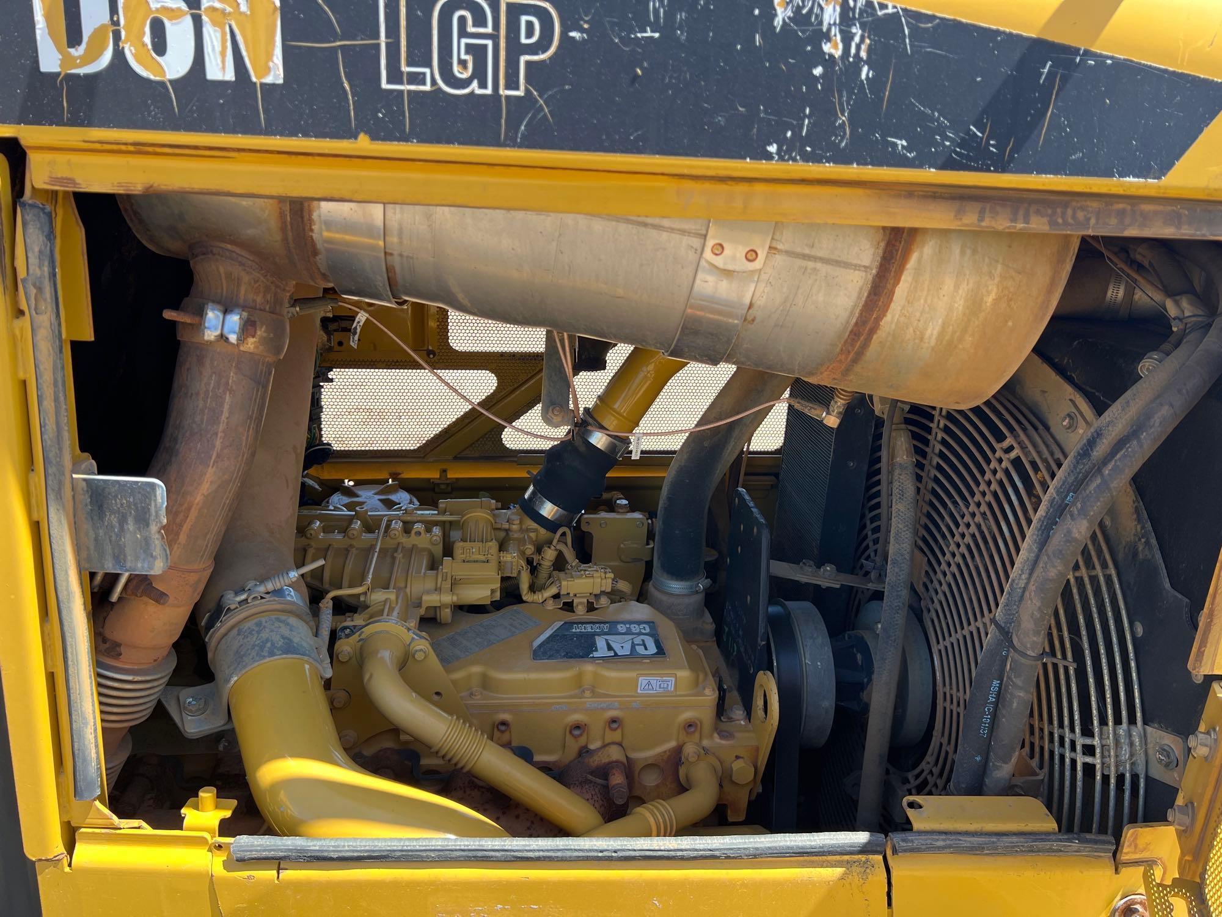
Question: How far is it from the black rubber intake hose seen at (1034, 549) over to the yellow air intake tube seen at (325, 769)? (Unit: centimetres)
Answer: Close to 73.9 cm.

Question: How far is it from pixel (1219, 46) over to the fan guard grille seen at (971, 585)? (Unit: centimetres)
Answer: Close to 68.3 cm.

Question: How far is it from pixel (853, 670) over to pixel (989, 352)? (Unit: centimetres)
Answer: Close to 60.4 cm.

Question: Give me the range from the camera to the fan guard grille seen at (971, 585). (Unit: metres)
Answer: Around 1.496 m.

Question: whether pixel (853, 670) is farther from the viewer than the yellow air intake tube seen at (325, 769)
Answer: yes

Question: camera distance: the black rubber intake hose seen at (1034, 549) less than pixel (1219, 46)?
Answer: no

